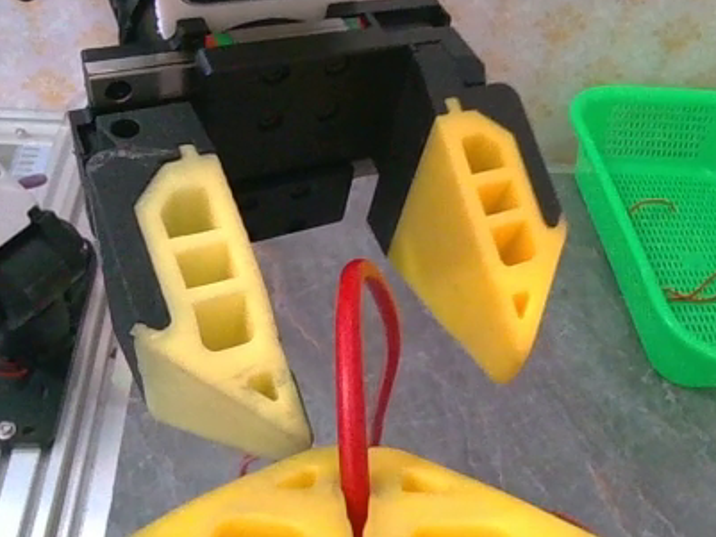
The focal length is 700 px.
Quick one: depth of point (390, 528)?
7.1 centimetres

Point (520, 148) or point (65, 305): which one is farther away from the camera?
point (65, 305)

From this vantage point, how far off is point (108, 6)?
70.6 centimetres

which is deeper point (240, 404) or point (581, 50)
point (581, 50)

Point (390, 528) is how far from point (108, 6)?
74.8 centimetres

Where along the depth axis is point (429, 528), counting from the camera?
7.2 centimetres

